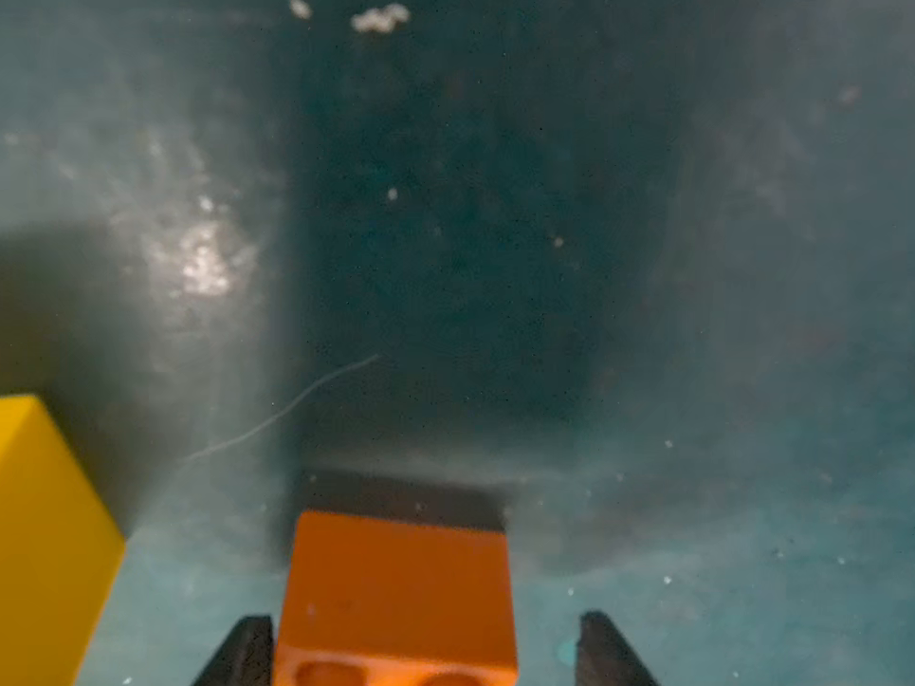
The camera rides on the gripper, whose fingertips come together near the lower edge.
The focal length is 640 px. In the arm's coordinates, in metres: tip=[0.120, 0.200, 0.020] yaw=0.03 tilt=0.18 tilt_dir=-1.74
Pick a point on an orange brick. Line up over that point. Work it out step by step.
Orange brick: pixel (393, 620)
Where the gripper would land: (405, 660)
Gap right in the picture ~ -0.001 m
Gap up in the picture ~ 0.018 m
Picture right, in the arm's axes = (cos(yaw), sin(yaw)) = (cos(0.03), sin(0.03)) = (1.000, 0.030)
Picture up, in the arm's axes = (-sin(yaw), cos(yaw)) = (-0.030, 1.000)
Move = gap right * picture right + gap up * picture up = -0.001 * (1.000, 0.030) + 0.018 * (-0.030, 1.000) = (-0.002, 0.018) m
Target = tip + move = (0.120, 0.200) + (-0.002, 0.018) = (0.118, 0.218) m
Distance to move = sqrt((-0.002)**2 + 0.018**2) = 0.018 m
Lined up before the move (within 0.02 m)? 0.018 < 0.02, so yes
